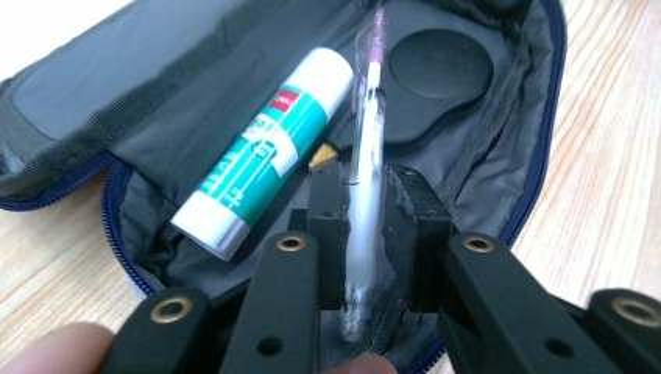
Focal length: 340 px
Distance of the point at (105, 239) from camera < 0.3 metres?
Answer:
yep
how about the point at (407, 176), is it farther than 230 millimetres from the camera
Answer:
nope
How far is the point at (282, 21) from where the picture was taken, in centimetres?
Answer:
Approximately 15.0 centimetres.
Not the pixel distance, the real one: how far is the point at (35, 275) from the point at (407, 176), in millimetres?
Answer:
Roughly 151 millimetres.
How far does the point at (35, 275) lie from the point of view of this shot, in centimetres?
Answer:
About 13.5 centimetres.
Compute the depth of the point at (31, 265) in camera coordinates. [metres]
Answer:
Depth: 0.136 metres.
